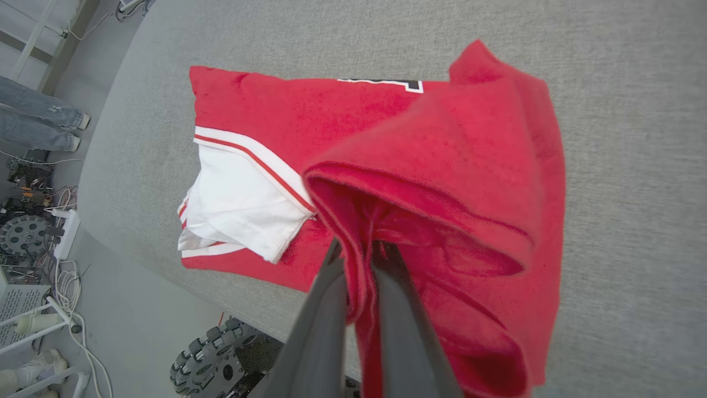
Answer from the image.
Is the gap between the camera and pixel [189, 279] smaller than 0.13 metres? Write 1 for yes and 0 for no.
0

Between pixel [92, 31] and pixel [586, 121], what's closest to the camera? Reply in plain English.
Pixel [586, 121] is nearer.

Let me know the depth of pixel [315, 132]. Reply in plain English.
Depth: 0.207 metres.

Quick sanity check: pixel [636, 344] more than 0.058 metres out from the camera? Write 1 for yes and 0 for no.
1

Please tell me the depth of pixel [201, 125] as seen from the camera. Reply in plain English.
Its depth is about 0.254 metres.

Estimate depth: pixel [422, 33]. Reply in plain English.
Depth: 0.199 metres.

